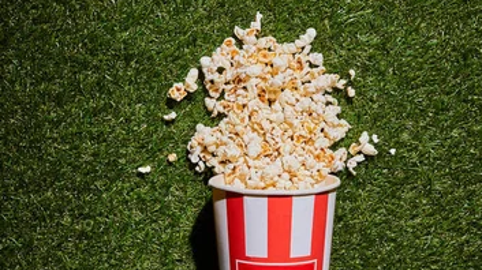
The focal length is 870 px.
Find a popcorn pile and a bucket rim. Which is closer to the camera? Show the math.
Popcorn pile: pixel (271, 113), depth ≈ 82.0 cm
Bucket rim: pixel (314, 190), depth ≈ 73.0 cm
Comparison: 73.0 < 82.0
Closer to the camera: bucket rim
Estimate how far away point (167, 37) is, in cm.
85.3
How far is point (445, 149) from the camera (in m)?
0.867
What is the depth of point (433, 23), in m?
0.860
